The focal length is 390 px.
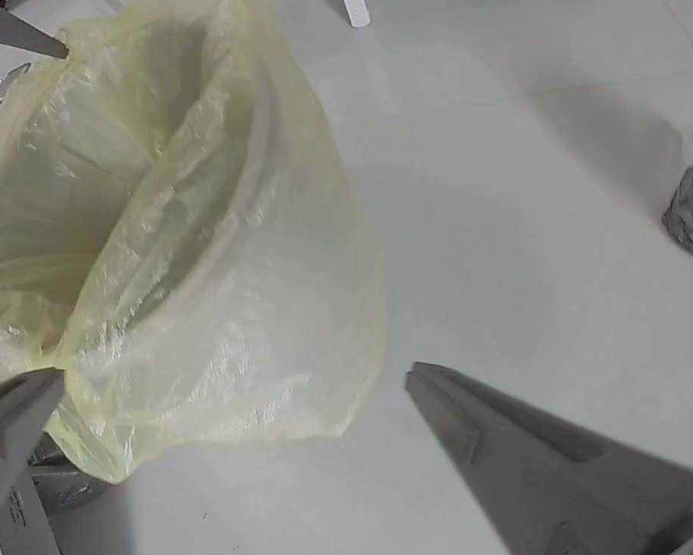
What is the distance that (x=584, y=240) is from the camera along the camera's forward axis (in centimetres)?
33.7

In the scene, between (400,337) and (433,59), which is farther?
(433,59)

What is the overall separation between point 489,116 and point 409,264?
0.576 ft

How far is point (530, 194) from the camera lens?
358 millimetres

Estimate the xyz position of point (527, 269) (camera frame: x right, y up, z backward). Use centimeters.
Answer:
(15.7, 0.2, -34.4)

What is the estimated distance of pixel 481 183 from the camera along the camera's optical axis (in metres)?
0.372

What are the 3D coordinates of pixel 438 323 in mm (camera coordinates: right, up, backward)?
(79, -40, -351)

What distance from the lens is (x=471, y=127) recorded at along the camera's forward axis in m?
0.388

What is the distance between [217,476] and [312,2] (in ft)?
2.051

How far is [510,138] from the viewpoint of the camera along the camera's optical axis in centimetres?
37.5

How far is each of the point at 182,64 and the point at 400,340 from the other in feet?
0.919

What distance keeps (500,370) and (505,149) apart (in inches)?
7.93

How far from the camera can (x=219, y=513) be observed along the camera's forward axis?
1.126ft

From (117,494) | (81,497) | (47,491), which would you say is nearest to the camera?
(47,491)

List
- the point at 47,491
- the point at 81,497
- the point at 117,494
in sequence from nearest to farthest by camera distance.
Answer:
1. the point at 47,491
2. the point at 81,497
3. the point at 117,494

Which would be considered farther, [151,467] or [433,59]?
[433,59]

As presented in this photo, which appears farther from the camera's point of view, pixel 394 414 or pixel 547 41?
pixel 547 41

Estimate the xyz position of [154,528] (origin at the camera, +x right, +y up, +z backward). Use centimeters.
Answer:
(-17.4, -26.9, -34.9)

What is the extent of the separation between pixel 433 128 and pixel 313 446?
12.84 inches

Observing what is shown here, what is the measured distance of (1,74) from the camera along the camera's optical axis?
772mm

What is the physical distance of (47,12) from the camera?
829mm

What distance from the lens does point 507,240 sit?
0.354 meters

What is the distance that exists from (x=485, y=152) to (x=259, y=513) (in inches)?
15.50
